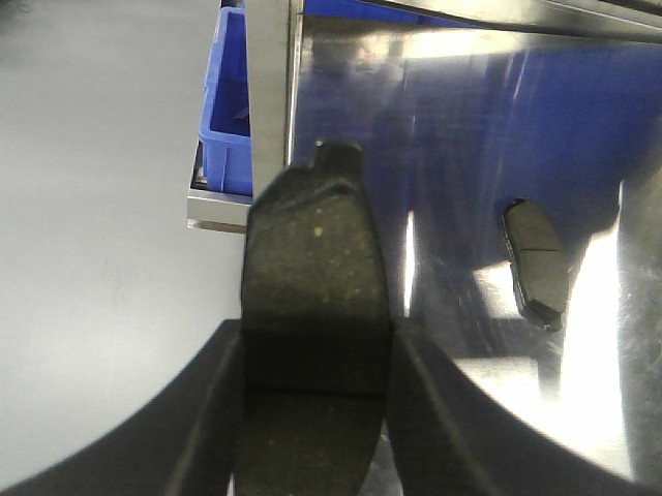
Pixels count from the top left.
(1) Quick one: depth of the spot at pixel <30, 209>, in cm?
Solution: 129.6
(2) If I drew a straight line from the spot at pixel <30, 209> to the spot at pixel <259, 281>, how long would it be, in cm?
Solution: 138.5
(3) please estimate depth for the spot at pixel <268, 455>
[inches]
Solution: 4.8
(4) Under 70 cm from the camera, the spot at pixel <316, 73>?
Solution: yes
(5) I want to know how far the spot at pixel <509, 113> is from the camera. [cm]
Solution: 49.5
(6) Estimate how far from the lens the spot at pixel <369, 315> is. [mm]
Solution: 111
